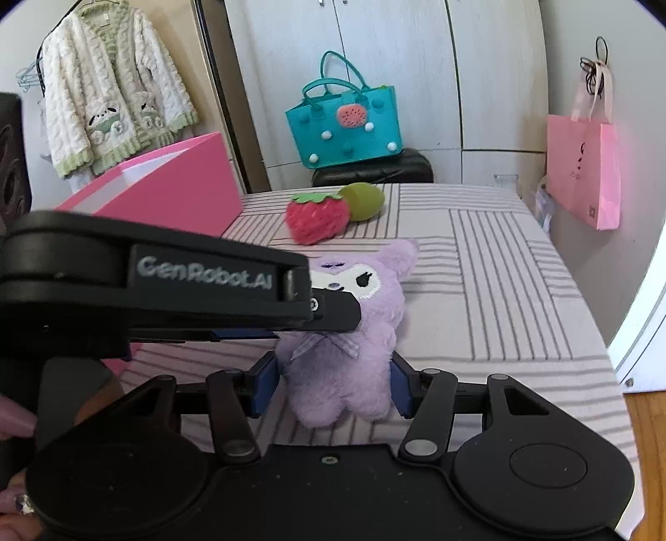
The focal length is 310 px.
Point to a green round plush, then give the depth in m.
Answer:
(364, 201), 0.291 m

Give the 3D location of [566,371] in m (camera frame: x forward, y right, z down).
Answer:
(0.143, 0.145, 0.050)

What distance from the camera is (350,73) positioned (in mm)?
806

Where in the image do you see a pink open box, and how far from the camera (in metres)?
[183, 187], 0.270 metres

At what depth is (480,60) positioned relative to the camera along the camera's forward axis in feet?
2.279

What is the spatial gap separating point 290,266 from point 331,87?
98.4cm

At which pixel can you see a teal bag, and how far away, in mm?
[346, 124], 746 mm

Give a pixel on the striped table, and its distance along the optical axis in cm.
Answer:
(490, 270), 22.5 cm

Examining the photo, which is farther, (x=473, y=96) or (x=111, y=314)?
(x=473, y=96)

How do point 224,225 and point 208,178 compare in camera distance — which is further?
point 224,225

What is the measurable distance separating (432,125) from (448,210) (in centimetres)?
75.9

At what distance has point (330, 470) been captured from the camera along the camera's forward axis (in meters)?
0.052

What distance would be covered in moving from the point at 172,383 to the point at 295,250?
0.216 metres

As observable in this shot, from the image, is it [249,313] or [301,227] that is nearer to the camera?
[249,313]

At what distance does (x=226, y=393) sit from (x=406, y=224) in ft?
0.852

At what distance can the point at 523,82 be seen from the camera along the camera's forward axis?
701mm

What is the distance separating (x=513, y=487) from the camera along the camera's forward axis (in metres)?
0.039

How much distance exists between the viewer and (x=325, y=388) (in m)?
0.137

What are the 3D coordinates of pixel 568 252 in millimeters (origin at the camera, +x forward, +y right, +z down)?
(780, 777, -120)

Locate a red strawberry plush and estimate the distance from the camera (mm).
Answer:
(316, 218), 278 mm

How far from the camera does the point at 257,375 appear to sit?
0.108m

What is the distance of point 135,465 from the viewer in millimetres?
45

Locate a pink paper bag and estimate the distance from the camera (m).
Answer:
(582,174), 0.545 m
